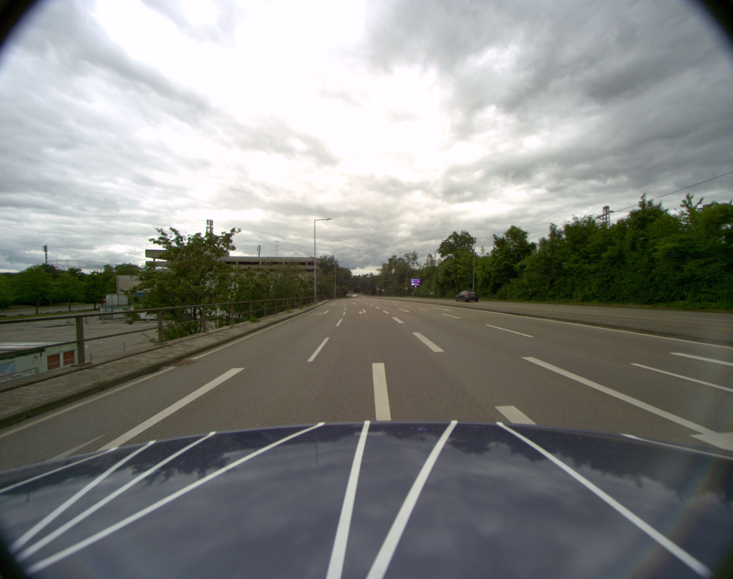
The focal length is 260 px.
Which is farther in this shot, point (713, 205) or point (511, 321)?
point (713, 205)

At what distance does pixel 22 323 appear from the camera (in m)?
49.2

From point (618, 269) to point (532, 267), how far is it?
341 inches

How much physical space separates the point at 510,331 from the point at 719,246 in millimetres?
14963

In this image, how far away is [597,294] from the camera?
2020cm

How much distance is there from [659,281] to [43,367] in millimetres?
39842

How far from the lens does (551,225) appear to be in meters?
25.8

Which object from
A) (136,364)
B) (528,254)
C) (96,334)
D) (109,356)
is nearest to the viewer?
(136,364)

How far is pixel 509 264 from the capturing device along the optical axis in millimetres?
32044

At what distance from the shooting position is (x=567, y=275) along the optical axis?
2408 centimetres

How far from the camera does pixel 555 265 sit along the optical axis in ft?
80.5

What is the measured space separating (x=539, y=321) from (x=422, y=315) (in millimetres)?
6566

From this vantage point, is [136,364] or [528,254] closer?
[136,364]

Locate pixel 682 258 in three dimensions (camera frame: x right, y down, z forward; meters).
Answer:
(18.48, -1.98, 15.12)

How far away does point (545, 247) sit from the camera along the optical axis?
25.2m

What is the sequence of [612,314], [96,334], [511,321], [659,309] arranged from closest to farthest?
[511,321]
[612,314]
[659,309]
[96,334]

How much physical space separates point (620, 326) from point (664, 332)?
1.30 metres

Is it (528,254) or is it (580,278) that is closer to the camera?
(580,278)

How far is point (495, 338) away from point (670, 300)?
1627cm

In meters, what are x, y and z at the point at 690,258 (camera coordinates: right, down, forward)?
(18.97, -2.01, 15.14)

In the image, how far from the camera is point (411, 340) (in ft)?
28.0

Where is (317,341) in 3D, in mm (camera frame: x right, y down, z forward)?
(-1749, 1704, 8976)

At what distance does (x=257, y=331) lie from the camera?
11.1 meters
